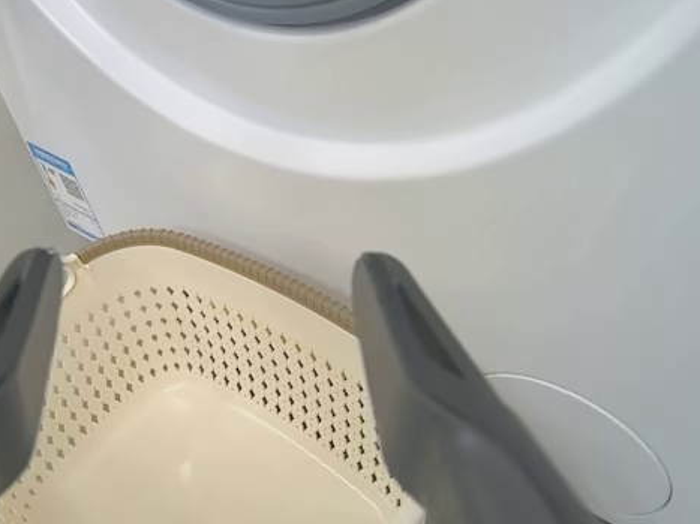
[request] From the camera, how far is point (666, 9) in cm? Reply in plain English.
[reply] Estimated at 23.8 centimeters.
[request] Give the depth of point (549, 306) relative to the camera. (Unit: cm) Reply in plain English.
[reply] Roughly 35.0 centimeters from the viewpoint.
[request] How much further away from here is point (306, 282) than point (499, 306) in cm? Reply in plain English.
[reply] Roughly 9.1 centimeters.
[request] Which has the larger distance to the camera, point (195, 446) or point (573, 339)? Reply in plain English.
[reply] Point (195, 446) lies farther out.
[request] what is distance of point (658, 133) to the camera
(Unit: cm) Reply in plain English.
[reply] Point (658, 133) sits about 26.1 centimeters away.
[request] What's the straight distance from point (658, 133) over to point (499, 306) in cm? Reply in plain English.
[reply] Just about 12.9 centimeters.
